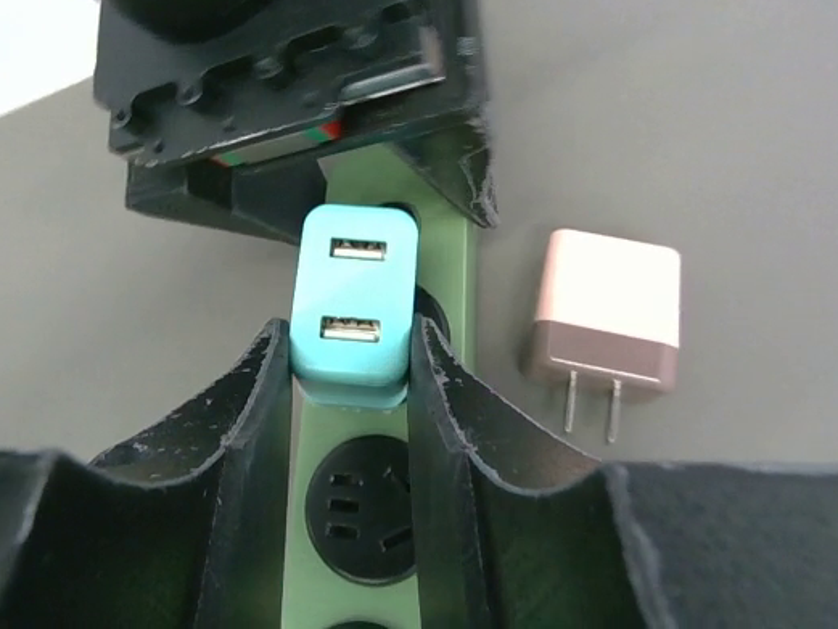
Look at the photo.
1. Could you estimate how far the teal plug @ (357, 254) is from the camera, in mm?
143mm
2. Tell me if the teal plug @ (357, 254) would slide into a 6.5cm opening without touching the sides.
Yes
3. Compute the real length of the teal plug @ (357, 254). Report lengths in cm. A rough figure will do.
5cm
